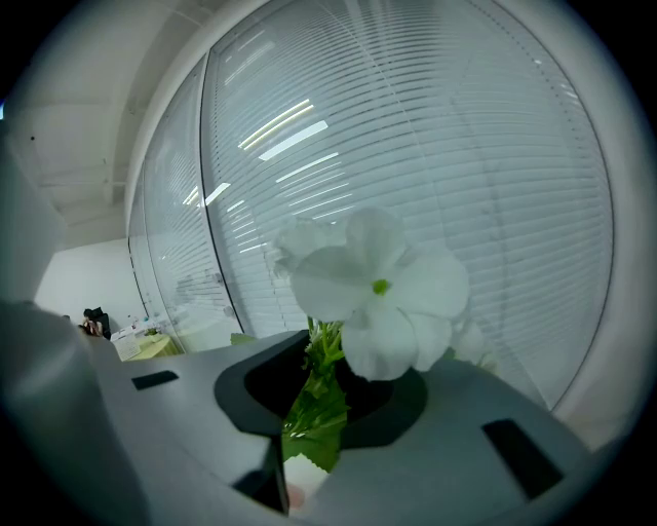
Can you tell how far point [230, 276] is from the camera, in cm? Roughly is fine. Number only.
42
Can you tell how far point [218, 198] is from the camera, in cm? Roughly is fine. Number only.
39
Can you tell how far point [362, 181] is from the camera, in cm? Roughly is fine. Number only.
25
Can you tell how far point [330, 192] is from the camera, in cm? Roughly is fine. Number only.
27
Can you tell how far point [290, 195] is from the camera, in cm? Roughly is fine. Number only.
30
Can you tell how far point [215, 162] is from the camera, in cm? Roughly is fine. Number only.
37
